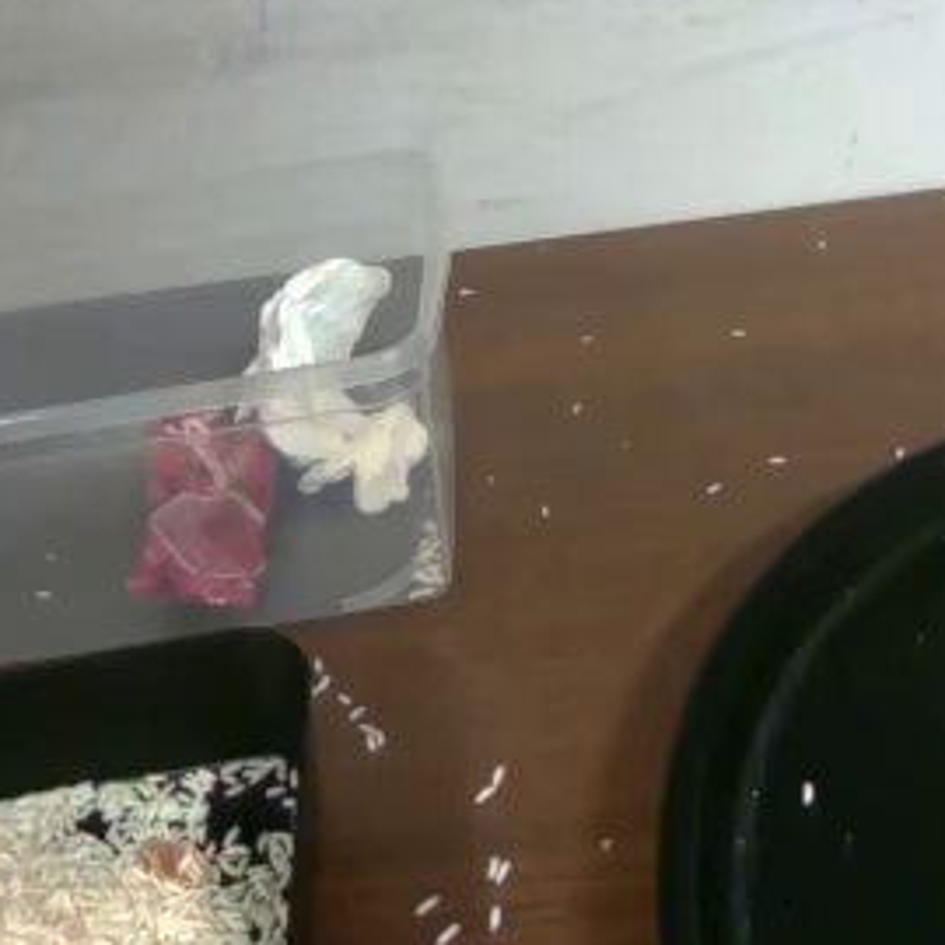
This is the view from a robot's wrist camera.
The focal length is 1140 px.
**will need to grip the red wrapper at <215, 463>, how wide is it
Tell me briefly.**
For the red wrapper at <215, 463>, the width is 1.4 inches.

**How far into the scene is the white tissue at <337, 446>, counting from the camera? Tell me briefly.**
The distance between the lens and the white tissue at <337, 446> is 12.9 inches.

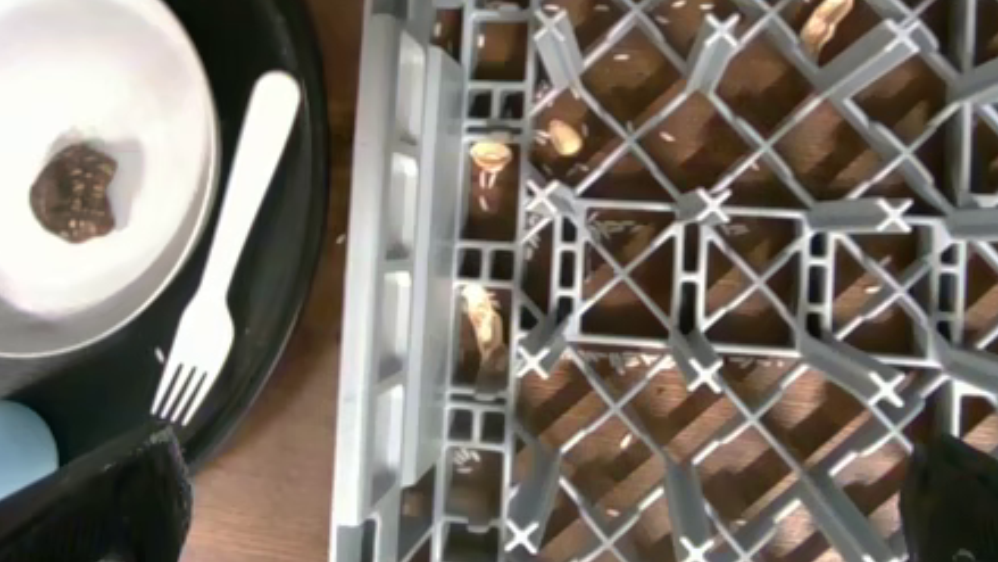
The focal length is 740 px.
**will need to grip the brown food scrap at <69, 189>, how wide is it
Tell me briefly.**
For the brown food scrap at <69, 189>, the width is 1.3 inches.

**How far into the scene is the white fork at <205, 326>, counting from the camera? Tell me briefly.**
The distance between the lens and the white fork at <205, 326> is 12.9 inches.

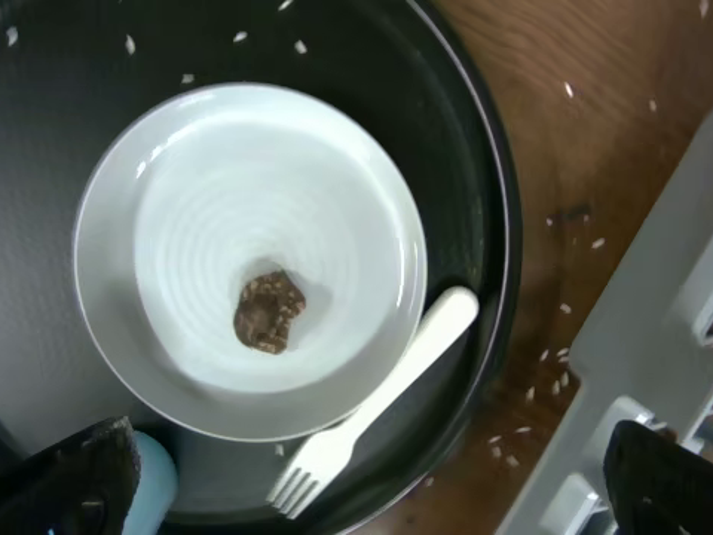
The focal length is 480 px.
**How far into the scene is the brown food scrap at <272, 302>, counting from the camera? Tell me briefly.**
The distance between the lens and the brown food scrap at <272, 302> is 10.0 inches.

